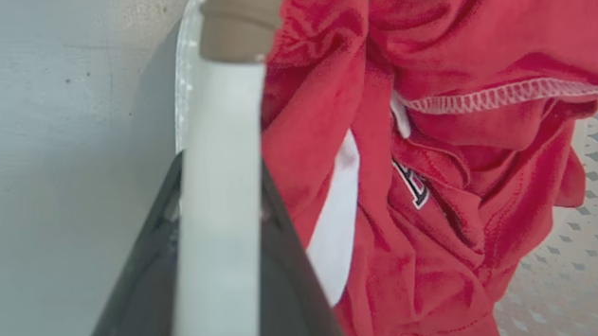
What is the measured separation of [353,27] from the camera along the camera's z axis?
137mm

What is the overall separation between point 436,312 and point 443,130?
8.3 centimetres

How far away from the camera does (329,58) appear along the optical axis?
13.8 cm

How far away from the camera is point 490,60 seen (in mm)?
148

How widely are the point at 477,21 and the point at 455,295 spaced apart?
11.9 centimetres

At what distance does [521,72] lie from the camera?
15.8cm

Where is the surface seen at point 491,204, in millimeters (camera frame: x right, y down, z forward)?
(76, 15, 203)

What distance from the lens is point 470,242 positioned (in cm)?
20.4

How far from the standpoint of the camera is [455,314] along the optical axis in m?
0.215

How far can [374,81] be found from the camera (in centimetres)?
16.0

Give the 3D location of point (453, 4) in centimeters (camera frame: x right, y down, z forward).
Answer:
(4.5, -4.8, 14.3)

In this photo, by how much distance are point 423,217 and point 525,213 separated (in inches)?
2.01

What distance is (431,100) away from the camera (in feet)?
0.550

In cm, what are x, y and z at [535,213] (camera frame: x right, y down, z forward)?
(9.8, 1.9, 21.5)

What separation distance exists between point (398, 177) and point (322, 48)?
7.0 cm

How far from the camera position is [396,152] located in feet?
0.610

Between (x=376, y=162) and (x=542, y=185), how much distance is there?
0.086 metres
